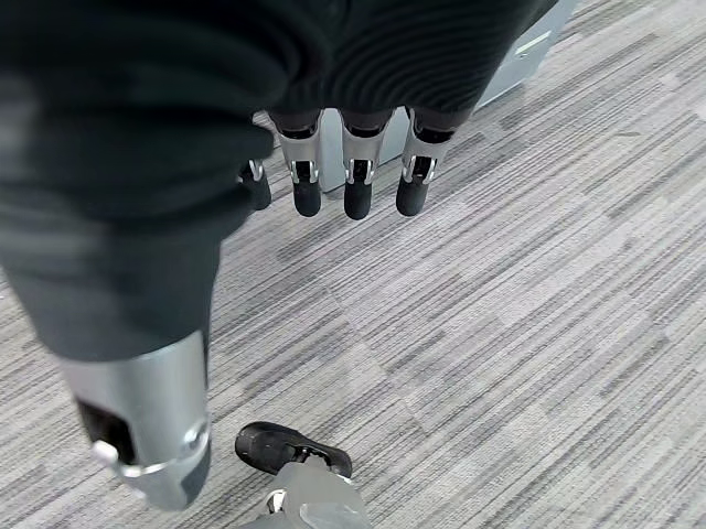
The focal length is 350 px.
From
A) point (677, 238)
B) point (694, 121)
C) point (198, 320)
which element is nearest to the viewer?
point (198, 320)

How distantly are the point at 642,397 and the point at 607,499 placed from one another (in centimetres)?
18.3

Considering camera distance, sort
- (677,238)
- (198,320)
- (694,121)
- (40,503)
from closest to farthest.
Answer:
(198,320) < (40,503) < (677,238) < (694,121)

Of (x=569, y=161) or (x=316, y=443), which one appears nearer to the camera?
(x=316, y=443)

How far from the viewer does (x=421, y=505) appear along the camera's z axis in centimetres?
54.0

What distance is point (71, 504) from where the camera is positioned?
1.765 ft

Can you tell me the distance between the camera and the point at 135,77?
43 millimetres

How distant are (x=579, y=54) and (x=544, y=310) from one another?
0.664 meters

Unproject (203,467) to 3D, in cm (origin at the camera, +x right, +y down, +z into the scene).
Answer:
(-3.1, 4.5, 8.2)

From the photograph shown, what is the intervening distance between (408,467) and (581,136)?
77.6 centimetres

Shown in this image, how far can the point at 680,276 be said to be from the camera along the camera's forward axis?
66.3cm

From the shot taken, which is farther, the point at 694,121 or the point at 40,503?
the point at 694,121

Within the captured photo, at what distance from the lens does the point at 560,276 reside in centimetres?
66.1

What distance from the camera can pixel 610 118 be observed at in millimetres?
778

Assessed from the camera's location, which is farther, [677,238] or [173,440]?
[677,238]

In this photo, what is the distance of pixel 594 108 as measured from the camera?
0.786m

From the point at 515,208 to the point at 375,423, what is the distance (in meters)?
0.503

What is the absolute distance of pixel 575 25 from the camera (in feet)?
2.823

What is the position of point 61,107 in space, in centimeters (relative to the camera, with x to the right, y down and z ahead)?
(-3.1, -2.0, 4.0)

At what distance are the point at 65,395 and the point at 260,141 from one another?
0.719m

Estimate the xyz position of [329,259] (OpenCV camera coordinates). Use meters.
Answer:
(-0.012, -0.039, 0.667)

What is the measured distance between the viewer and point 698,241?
687mm

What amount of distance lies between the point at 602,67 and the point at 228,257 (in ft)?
3.201
